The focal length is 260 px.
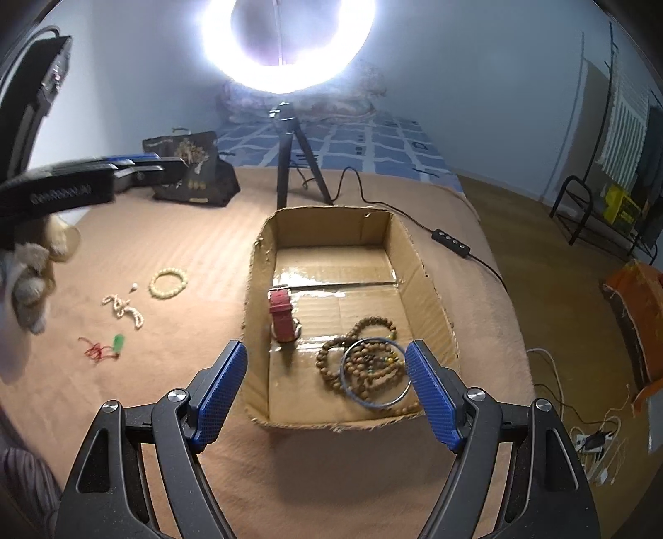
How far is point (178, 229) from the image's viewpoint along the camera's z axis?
15.58 inches

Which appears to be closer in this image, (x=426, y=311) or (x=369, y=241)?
(x=426, y=311)

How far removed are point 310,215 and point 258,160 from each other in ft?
1.37

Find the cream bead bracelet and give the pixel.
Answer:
[168,283]

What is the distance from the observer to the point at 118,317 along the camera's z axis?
261 millimetres

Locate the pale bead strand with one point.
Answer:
[123, 310]

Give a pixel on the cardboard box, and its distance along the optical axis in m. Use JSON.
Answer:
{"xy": [419, 265], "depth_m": 0.263}

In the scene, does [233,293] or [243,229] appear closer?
[233,293]

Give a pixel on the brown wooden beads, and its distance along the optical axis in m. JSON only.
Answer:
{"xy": [359, 353], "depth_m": 0.228}

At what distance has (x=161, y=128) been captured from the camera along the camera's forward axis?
668 mm

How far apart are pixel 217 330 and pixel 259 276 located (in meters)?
0.08

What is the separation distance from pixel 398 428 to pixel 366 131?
103.0 centimetres

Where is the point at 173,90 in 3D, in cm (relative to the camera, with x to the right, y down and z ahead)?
(-57.5, -69.8, 63.8)

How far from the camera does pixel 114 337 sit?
0.778ft

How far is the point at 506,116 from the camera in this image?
1.07 m

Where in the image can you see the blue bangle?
(376, 372)

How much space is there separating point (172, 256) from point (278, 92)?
11.76 inches

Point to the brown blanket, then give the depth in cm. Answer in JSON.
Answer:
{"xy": [174, 232], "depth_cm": 38.9}

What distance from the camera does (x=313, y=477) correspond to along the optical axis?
0.17m

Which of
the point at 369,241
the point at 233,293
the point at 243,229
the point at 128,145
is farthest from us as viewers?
the point at 128,145

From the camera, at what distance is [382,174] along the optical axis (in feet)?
1.84

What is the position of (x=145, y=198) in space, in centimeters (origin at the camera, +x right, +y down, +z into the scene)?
(-44.0, -18.8, 48.6)

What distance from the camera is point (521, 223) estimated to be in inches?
44.03
